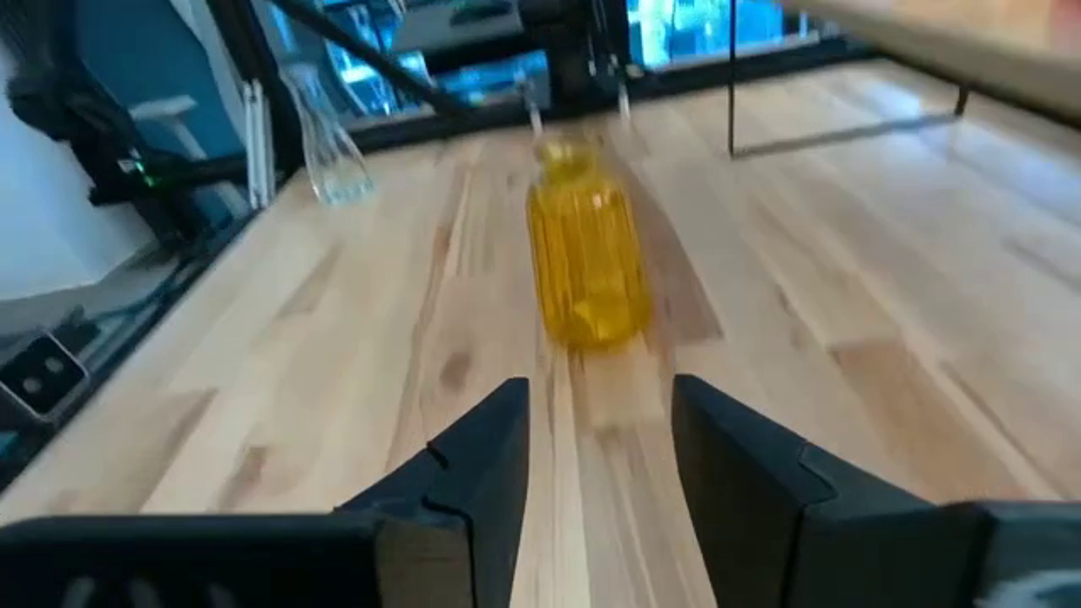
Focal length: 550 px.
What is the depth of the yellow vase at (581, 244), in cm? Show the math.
Physical size ≈ 5.7 cm
Edges: (532, 256), (636, 231)
Apparent size = √((636 − 532)² + (256 − 231)²) = 107 px
Distance from the camera = focal length × physical size ÷ apparent size = 550 × 5.7 ÷ 107 = 29.3 cm
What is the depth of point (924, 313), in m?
0.29
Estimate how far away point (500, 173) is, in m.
0.56
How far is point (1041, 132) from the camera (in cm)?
43.2
